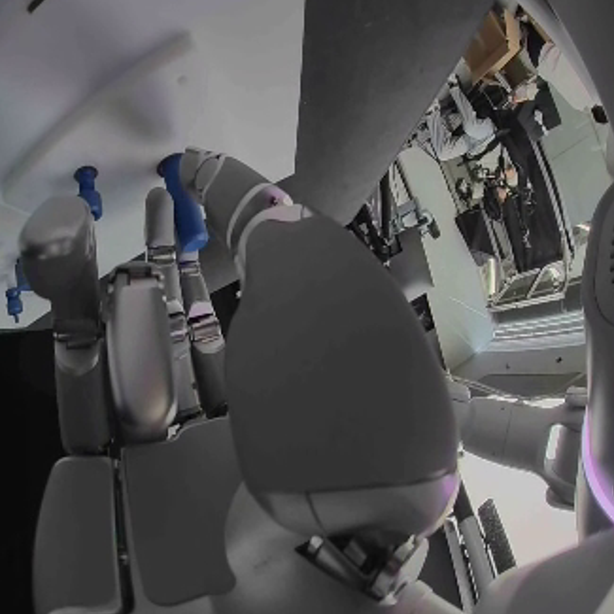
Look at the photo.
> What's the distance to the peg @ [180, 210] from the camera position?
11.3 cm
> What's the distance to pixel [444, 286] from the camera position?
299.7 cm
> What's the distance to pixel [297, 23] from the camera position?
8.4 cm
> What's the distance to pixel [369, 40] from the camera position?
11.7 cm
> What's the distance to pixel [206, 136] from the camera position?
11.7 cm
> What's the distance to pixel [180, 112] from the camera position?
9.0 cm
